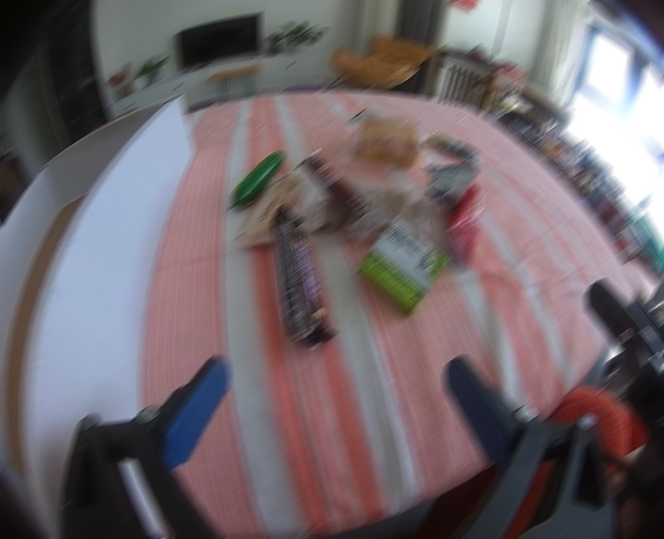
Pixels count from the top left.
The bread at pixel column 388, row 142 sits 25.8 cm from the camera.
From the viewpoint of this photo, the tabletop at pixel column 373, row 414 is 14.6 cm away.
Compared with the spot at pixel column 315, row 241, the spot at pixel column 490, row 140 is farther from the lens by 22.0 cm.
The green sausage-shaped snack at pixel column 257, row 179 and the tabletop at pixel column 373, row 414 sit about 23.7 cm from each other.
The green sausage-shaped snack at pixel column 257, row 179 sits 23.9 cm from the camera.
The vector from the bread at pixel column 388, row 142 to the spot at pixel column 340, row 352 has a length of 23.4 cm.
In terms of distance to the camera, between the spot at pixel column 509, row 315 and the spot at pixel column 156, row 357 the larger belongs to the spot at pixel column 509, row 315.
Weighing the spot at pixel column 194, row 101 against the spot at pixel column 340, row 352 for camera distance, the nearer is the spot at pixel column 340, row 352.
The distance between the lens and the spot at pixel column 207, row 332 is 16.8 cm.
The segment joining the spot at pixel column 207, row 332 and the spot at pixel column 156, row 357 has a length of 4.9 cm.
